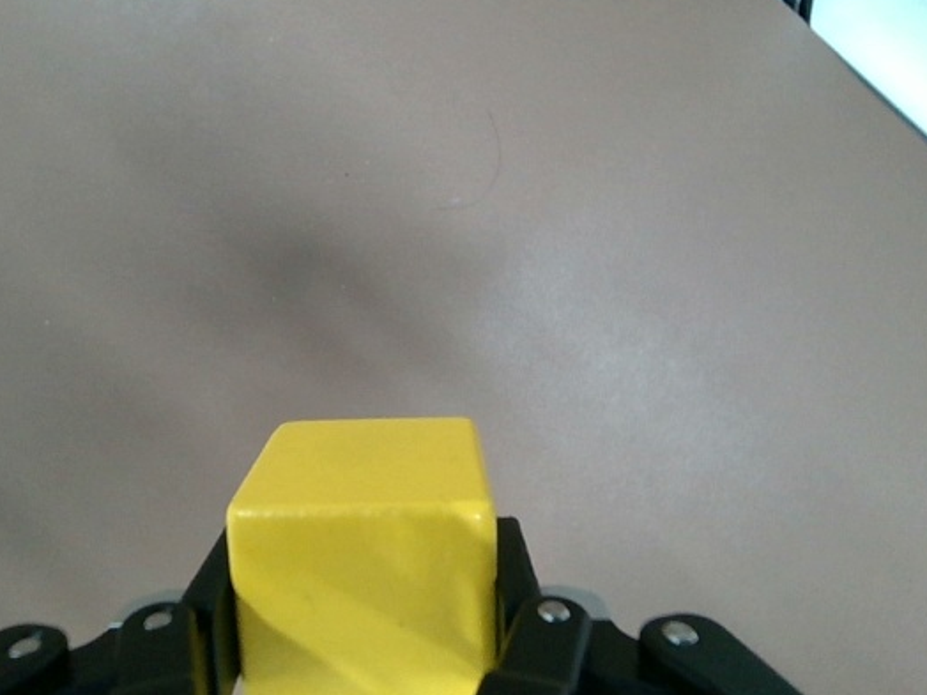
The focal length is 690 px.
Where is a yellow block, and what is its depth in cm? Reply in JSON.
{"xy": [361, 520], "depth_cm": 12.3}
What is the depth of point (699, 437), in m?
0.348
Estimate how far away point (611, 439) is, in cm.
35.1
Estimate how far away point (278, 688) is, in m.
0.128
